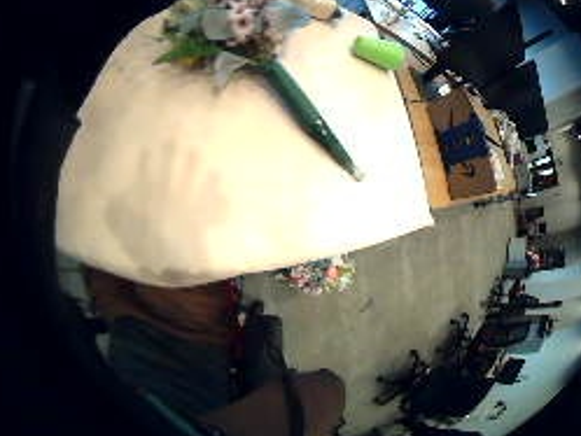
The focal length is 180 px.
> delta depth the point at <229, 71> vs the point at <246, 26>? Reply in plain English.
The range offset of the point at <229, 71> beyond the point at <246, 26> is 2.6 inches.
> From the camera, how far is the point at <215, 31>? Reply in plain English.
The z-distance from the camera to the point at <215, 31> is 5.8 inches.
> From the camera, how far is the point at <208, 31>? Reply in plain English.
From where the picture was taken, the point at <208, 31> is about 5.7 inches away.
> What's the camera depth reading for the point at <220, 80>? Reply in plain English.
In camera coordinates, the point at <220, 80> has a depth of 7.9 inches.
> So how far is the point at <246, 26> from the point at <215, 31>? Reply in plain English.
A string stretched from the point at <246, 26> to the point at <215, 31> would measure 1.7 inches.
